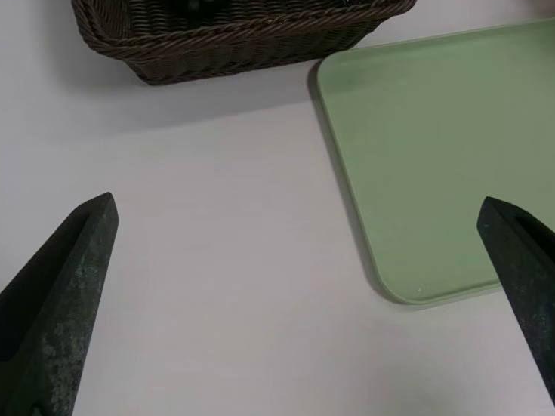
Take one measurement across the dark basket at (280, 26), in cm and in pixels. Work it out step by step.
Actual size ~ 26.0 cm
Opposite edges: (76, 18), (386, 18)
Size in pixels = 386 - 76 = 310 px
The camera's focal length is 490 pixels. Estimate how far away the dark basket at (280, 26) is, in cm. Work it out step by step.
Depth = focal length * actual size / size in pixels = 490 * 26.0 / 310 = 41.1 cm
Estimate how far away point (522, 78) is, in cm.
51.3
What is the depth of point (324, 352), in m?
0.409
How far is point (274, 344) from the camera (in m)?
0.410
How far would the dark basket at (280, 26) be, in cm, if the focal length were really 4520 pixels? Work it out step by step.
Depth = focal length * actual size / size in pixels = 4520 * 26.0 / 310 = 379.1 cm
